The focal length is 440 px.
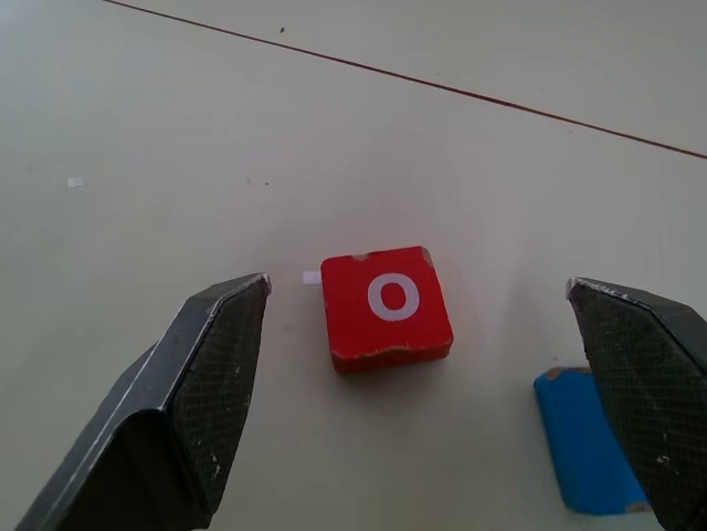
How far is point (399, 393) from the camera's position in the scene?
0.110 m

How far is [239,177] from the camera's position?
153mm

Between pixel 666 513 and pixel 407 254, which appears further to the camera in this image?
pixel 407 254

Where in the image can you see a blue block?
[592,454]

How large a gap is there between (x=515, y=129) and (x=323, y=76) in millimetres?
82

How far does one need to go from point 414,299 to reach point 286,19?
0.167 metres

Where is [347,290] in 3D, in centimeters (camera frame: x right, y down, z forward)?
(0.0, 0.6, 11.2)

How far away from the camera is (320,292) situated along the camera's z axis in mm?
125

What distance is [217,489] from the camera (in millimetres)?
69

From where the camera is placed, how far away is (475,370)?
0.113 meters

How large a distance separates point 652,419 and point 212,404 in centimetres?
7.0

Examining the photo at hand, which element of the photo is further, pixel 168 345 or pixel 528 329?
pixel 528 329

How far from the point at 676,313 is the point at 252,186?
0.402ft

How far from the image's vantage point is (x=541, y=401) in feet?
0.346

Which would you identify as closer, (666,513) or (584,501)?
(666,513)

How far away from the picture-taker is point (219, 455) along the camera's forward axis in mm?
70

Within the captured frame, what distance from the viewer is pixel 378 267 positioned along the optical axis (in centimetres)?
11.6

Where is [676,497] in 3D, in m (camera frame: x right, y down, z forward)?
(0.050, 0.035, 0.065)
